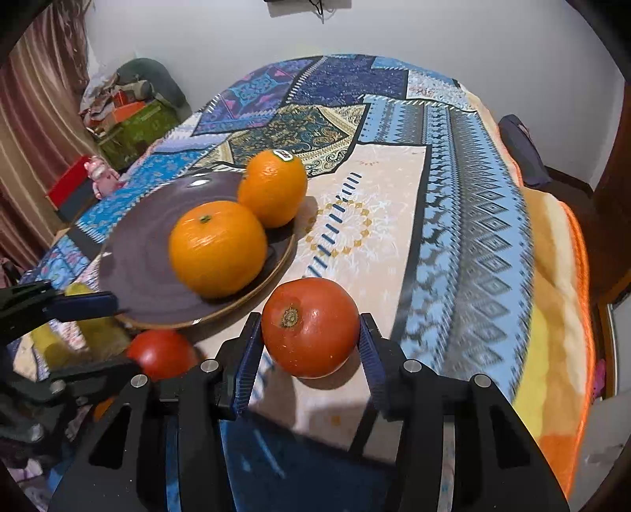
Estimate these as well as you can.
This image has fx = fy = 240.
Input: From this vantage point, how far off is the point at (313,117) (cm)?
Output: 32.4
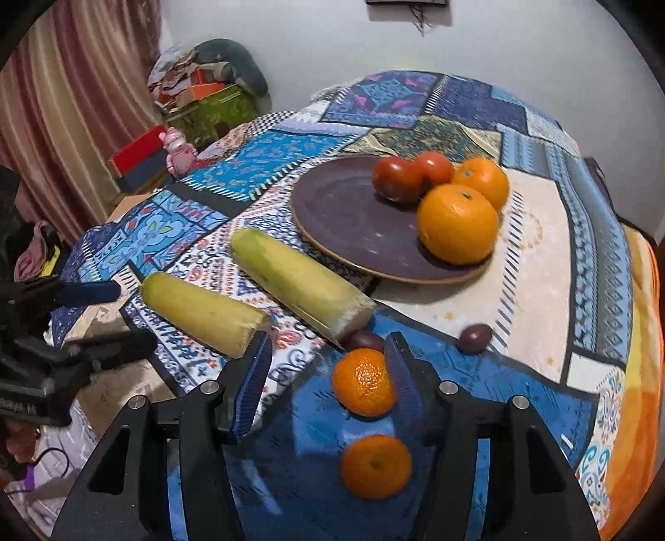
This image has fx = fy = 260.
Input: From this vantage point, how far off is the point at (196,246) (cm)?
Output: 22.8
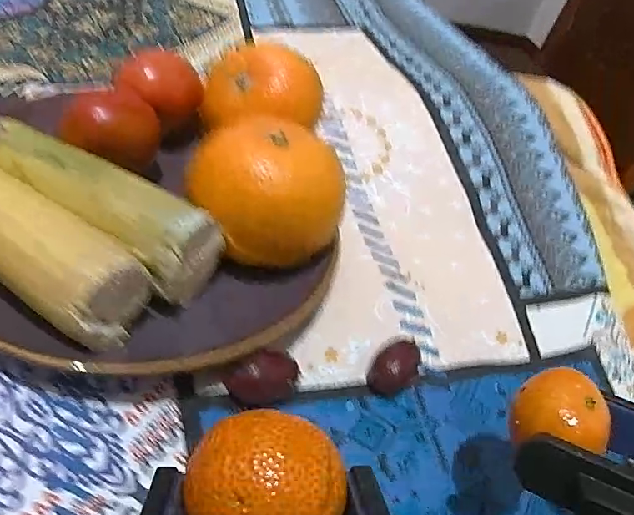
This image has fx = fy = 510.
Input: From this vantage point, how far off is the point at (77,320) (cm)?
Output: 14.0
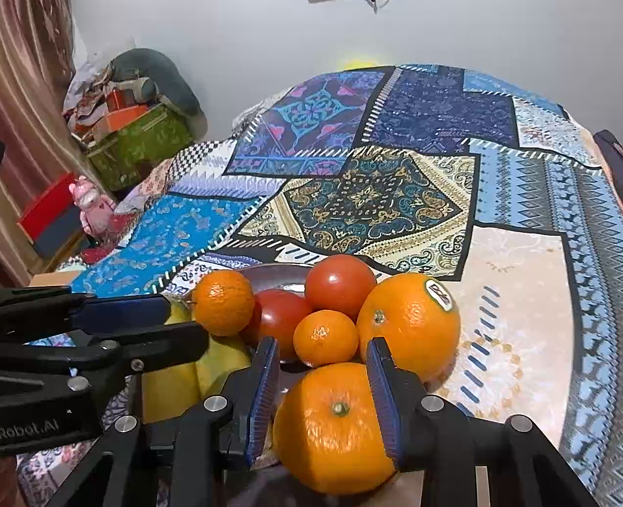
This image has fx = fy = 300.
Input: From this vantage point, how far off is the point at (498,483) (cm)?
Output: 4.9
